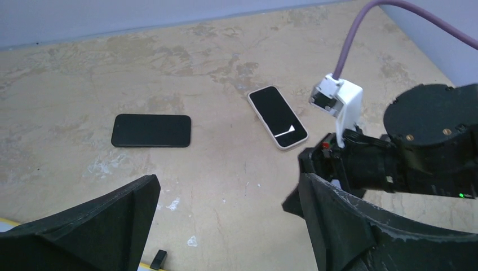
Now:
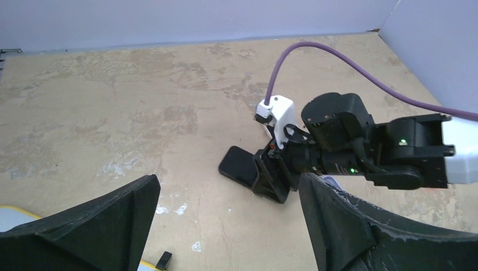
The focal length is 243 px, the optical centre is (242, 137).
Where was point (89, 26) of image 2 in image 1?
[57, 14]
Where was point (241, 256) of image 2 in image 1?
[239, 247]
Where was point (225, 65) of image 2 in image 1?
[210, 46]
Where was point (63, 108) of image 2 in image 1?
[40, 107]
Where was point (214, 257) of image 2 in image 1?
[211, 250]
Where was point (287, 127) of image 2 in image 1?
moved
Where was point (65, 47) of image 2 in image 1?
[35, 40]
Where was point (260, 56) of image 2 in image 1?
[247, 34]
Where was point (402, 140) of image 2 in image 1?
moved
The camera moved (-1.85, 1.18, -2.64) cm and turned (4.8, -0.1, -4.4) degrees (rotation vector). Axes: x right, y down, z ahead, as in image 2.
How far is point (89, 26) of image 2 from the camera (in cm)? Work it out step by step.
Same point in image 1: (57, 14)
Lens distortion: small
Without the rotation = (57, 14) rotated by (-4.8, 0.1, 4.4) degrees = (74, 26)
Parallax in x = 74 - 89 = -15 px
Pixels from centre = 74 - 242 = -168 px
Depth = (focal length * move right - pixels from centre * move ahead) / parallax = (243 * (-1.85) - (-168) * (-2.64)) / (-15) = (-449.55 - 443.52) / (-15) = -893.07 / (-15) = 59.5 cm
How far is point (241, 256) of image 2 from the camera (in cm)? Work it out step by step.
Same point in image 1: (239, 247)
Lens distortion: small
Without the rotation = (239, 247) rotated by (-4.8, 0.1, 4.4) degrees = (230, 272)
Parallax in y = 272 - 256 = 16 px
Pixels from centre = 272 - 137 = 135 px
Depth = (focal length * move down - pixels from centre * move ahead) / parallax = (243 * 1.18 - 135 * (-2.64)) / 16 = (286.74 - (-356.4)) / 16 = 643.14 / 16 = 40.2 cm
